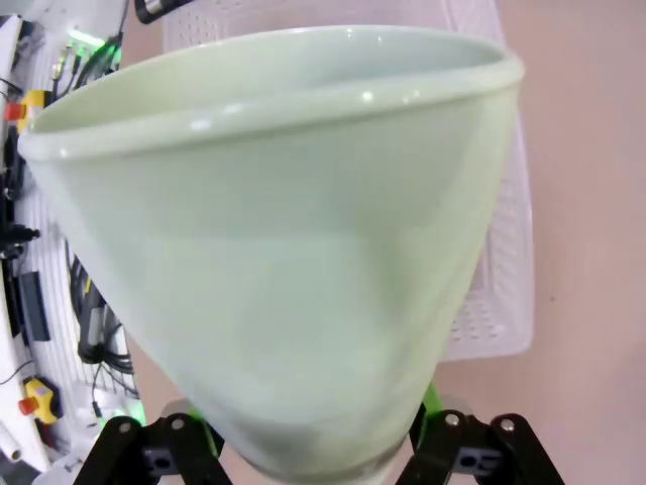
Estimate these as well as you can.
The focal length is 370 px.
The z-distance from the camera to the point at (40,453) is 61.4 cm.
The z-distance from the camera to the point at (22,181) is 58.8 cm.
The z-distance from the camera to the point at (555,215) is 24.8 cm.
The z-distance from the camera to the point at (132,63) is 33.5 cm.
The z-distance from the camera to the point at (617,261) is 23.5 cm.
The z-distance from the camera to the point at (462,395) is 27.7 cm.
